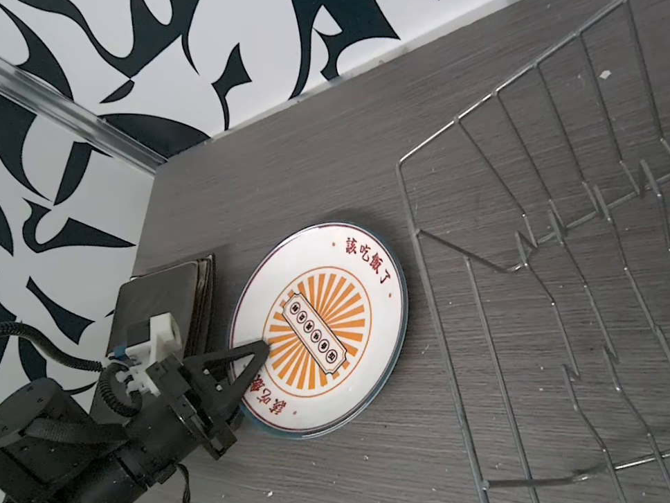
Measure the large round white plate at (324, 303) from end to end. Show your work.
Actual span ≈ 19.8 cm
Endpoints: (276, 429), (359, 228)
Span in the image = √((359 - 276)² + (429 - 228)²) = 217 px
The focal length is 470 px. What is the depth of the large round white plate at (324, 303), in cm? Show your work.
Depth = focal length · actual span / span in the image = 470 · 19.8 / 217 = 42.9 cm
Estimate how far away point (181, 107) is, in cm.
71.9
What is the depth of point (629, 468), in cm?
28.3
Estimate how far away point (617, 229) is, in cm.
32.4
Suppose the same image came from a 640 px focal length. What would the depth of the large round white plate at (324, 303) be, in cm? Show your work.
Depth = focal length · actual span / span in the image = 640 · 19.8 / 217 = 58.4 cm
